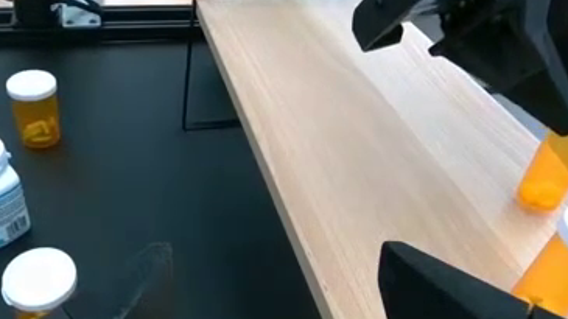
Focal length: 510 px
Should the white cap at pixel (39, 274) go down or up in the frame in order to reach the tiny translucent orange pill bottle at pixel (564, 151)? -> Up
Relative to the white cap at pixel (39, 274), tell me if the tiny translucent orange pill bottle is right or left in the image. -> Right
